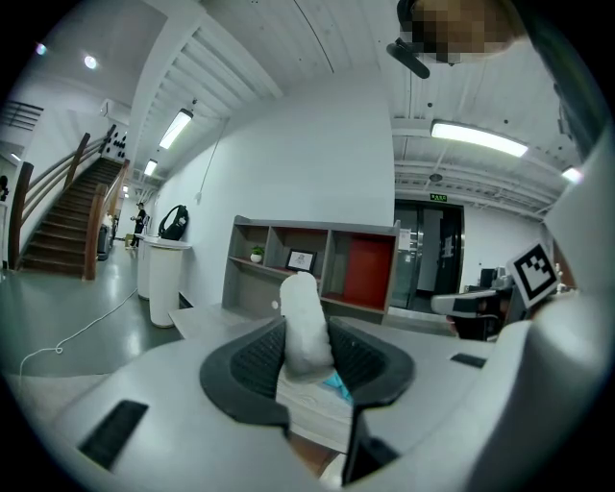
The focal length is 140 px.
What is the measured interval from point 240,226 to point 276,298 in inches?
19.55

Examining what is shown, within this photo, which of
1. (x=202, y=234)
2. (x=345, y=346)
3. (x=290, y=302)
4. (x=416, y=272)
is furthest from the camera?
(x=416, y=272)

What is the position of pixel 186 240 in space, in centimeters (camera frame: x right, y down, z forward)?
(-150.5, -6.1, 150.1)

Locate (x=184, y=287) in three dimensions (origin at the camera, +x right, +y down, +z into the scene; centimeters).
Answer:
(-151.9, 51.9, 142.5)

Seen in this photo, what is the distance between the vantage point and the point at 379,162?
2.171 feet

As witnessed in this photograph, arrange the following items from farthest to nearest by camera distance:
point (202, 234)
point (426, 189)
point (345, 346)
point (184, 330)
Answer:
point (426, 189)
point (202, 234)
point (184, 330)
point (345, 346)

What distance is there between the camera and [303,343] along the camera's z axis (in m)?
0.09

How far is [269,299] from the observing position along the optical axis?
0.83 m

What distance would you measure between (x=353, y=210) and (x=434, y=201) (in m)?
2.48

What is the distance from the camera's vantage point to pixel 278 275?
799 mm

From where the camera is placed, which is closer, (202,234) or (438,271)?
(202,234)

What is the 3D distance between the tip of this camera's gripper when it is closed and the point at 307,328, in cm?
1.6

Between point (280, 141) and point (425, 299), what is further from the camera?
point (425, 299)

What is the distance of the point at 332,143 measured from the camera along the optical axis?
0.79 meters

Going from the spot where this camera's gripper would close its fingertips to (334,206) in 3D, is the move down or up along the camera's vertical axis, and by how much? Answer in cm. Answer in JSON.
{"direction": "up", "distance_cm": 26.1}

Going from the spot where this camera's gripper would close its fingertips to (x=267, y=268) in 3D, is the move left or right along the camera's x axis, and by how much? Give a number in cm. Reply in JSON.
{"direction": "left", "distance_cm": 20.5}

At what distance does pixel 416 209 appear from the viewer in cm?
274.8

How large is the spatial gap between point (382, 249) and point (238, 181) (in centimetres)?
123.4

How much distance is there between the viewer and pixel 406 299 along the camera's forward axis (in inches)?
105.32

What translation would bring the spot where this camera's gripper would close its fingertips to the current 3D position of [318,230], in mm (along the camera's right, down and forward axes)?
(39, -121, 515)

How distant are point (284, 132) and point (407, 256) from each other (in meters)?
3.14

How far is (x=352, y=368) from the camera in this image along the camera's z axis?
7.0cm

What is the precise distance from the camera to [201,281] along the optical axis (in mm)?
1236

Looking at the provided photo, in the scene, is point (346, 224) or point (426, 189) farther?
point (426, 189)

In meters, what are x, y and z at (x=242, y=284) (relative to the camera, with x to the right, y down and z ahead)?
(-0.445, 0.269, 0.925)

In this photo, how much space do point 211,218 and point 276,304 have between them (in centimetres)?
108.0

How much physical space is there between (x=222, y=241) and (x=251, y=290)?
53.9 cm
